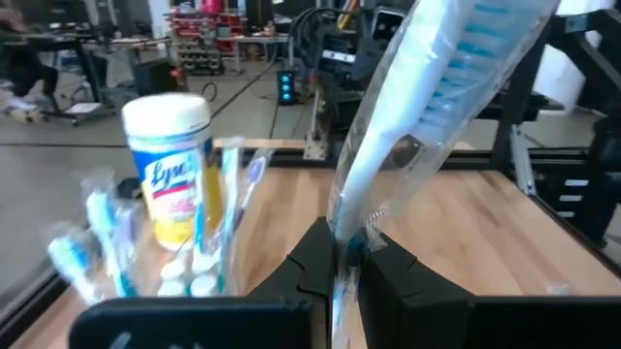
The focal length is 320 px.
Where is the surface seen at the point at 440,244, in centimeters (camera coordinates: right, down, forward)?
(20.5, 10.9, 50.7)

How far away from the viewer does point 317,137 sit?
0.752m

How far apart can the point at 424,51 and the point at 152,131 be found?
14.81 inches

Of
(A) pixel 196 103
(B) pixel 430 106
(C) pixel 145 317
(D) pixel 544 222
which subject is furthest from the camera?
(D) pixel 544 222

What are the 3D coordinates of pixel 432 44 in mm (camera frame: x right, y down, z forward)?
(29, -32, 76)

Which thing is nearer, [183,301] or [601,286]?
[183,301]

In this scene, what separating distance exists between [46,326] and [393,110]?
0.494m

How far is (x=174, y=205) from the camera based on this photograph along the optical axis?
42.7cm

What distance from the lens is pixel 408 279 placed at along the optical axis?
0.213ft

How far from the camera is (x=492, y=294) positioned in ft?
1.370

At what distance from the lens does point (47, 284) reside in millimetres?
407

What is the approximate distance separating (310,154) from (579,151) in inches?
25.46

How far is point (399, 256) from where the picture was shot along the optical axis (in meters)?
0.076

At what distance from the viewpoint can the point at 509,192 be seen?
656mm

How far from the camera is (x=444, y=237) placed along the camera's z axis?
52.2 centimetres

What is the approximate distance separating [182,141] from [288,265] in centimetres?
36.7

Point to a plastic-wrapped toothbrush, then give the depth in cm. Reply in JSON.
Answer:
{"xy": [426, 115], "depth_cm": 8.7}

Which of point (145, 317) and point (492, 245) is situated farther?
point (492, 245)
